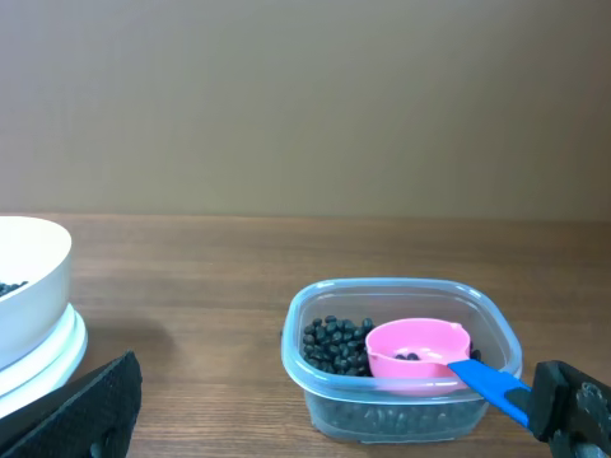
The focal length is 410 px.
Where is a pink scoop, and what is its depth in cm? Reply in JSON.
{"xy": [429, 337], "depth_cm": 32.4}
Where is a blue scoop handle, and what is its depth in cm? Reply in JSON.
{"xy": [494, 383], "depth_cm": 22.9}
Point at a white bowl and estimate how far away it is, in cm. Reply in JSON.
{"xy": [10, 248], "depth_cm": 36.1}
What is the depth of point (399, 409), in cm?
25.4
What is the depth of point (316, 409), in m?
0.273
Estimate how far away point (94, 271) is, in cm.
47.3
